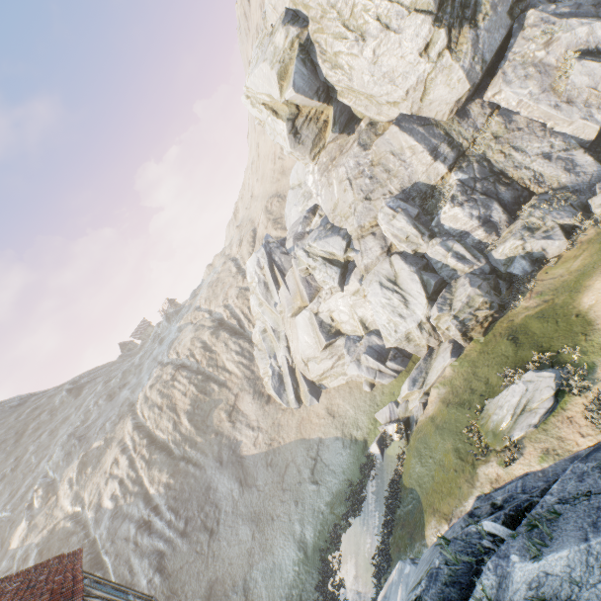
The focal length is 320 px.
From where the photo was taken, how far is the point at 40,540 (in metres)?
36.2

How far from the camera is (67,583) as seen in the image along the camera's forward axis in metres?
7.26

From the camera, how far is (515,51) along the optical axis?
57.3 feet

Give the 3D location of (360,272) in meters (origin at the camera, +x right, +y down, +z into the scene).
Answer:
(4.68, -2.17, 24.80)

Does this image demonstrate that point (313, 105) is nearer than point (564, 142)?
No

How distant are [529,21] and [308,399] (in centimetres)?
2819

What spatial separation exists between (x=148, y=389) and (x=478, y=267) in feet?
146

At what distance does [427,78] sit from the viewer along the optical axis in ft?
62.7

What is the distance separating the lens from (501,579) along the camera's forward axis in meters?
3.33

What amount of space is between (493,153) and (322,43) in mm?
13351

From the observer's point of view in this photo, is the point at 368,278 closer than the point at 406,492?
No

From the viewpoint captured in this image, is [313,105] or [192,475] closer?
[313,105]

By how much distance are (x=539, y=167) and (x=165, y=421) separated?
42791mm

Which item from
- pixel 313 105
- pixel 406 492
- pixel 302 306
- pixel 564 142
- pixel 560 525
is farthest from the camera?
pixel 302 306

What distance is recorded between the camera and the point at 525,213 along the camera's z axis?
17261mm

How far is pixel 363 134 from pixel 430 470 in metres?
22.5

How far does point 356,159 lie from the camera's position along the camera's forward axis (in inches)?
960

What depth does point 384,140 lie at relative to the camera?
22.5m

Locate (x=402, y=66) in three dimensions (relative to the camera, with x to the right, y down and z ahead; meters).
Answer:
(6.14, -13.99, 19.27)

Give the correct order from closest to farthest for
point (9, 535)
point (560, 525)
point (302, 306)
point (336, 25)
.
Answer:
point (560, 525) → point (336, 25) → point (302, 306) → point (9, 535)

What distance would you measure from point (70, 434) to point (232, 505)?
141 ft

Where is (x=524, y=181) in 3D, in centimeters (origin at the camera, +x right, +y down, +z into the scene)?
(1282, -679, 1829)

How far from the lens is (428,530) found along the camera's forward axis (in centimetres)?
1348
